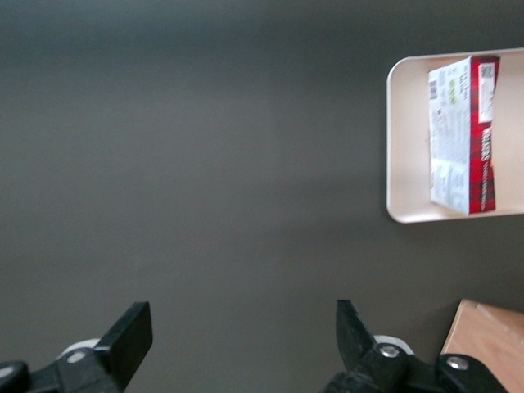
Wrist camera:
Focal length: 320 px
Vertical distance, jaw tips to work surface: 367mm.
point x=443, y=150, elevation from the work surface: 28mm.
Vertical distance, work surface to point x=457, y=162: 68mm.
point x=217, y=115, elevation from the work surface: 0mm.
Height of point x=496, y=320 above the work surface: 61mm.
